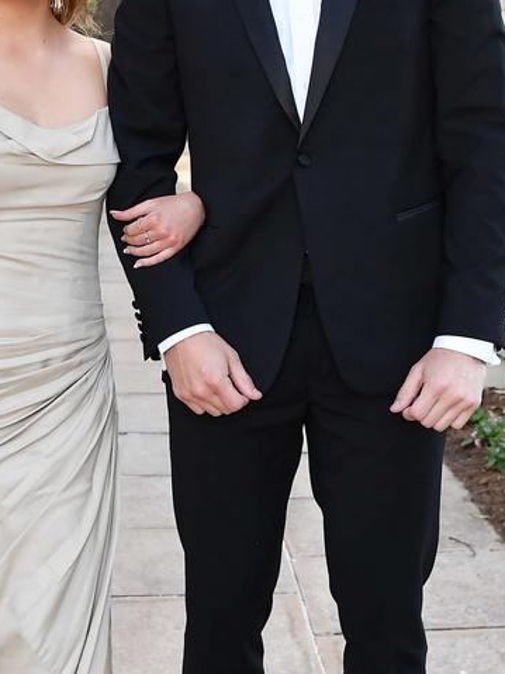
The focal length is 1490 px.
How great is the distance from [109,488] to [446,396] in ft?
2.22

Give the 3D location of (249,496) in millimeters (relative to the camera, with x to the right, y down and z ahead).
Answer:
(-6, 275, 2623)

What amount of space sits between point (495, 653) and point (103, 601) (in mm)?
1658

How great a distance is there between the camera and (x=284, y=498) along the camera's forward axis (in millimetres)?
2688

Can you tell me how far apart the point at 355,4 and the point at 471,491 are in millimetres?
3304

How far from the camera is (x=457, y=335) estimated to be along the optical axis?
2.48 metres

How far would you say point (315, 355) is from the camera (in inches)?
99.7

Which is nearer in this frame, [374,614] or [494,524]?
[374,614]

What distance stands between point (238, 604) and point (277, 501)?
20cm

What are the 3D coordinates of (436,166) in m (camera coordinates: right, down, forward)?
(0.31, -0.29, 2.52)

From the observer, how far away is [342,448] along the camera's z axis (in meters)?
2.58

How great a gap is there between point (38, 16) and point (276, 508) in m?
1.00

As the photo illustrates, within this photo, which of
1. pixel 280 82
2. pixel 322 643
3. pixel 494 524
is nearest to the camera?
pixel 280 82

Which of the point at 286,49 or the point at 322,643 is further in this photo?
the point at 322,643

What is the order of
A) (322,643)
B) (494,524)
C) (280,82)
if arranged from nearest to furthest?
(280,82) → (322,643) → (494,524)

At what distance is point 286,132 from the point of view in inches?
96.3

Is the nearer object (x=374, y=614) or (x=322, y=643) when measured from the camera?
(x=374, y=614)

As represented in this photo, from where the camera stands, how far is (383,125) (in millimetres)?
2436

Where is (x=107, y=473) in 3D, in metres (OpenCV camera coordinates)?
(-0.27, 0.25, 2.75)

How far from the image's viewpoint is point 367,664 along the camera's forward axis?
270 cm

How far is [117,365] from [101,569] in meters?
4.93

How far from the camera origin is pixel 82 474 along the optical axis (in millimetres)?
2697

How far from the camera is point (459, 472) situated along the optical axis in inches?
224
